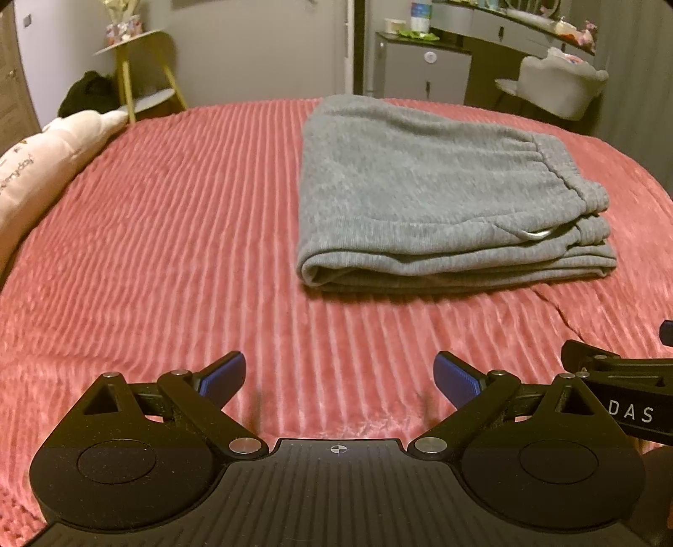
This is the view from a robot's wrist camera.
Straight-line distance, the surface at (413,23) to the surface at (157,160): 157 centimeters.
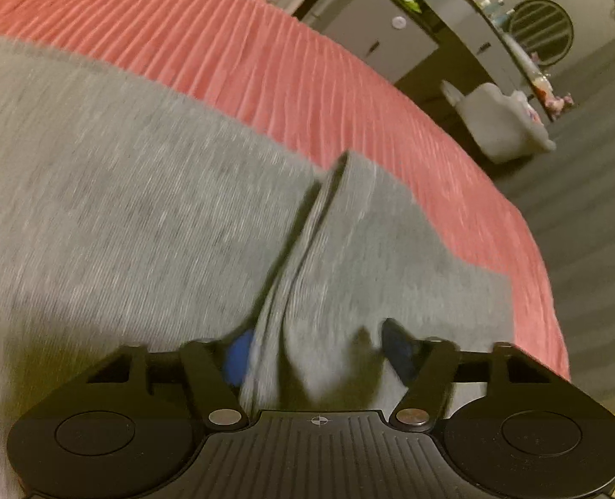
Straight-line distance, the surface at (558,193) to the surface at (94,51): 162 centimeters.
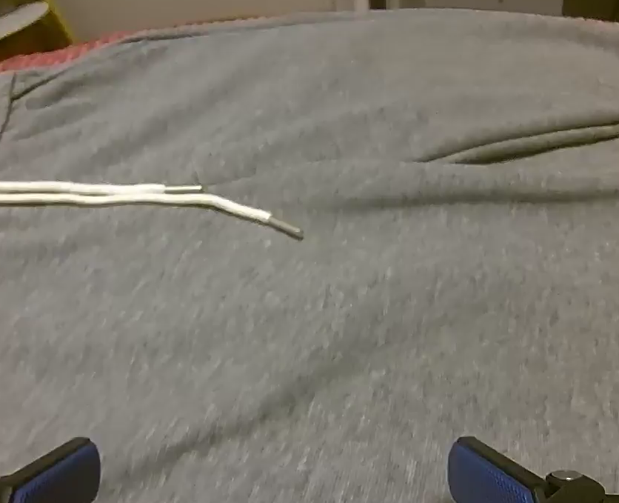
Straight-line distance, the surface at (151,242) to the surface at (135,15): 187 centimeters.
